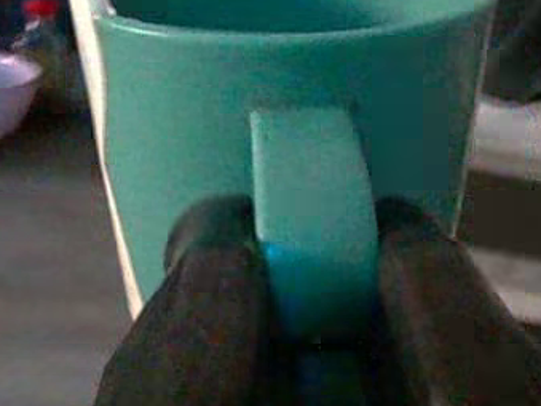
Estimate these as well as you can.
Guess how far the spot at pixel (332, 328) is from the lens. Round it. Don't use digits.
eight centimetres
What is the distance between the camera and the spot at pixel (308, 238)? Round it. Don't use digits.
eight centimetres
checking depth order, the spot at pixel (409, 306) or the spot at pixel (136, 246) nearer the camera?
the spot at pixel (409, 306)
